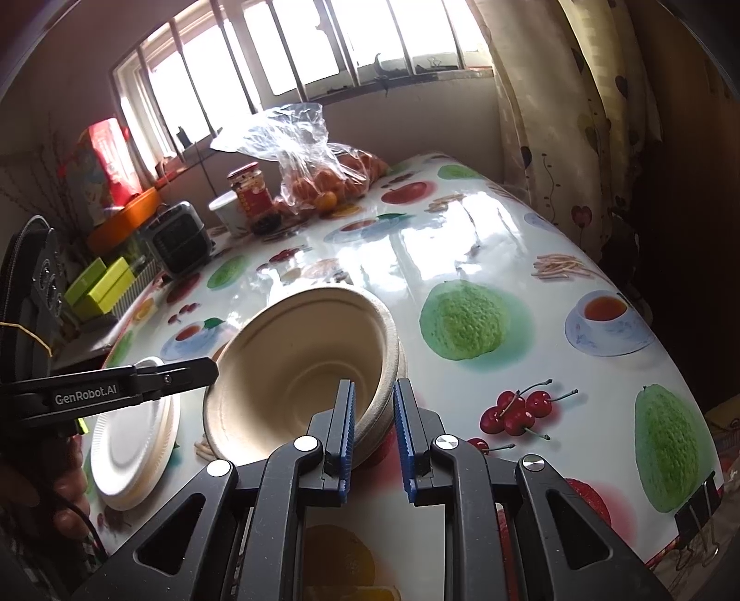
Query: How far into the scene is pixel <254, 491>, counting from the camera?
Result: 0.063 metres or so.
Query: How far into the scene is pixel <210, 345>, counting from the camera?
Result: 0.296 metres or so.
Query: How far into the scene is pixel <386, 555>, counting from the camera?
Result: 0.115 metres or so.
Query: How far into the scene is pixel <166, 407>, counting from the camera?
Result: 0.202 metres or so.
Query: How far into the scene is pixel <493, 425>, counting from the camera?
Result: 0.155 metres or so.
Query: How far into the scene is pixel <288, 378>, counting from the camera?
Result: 0.198 metres or so.
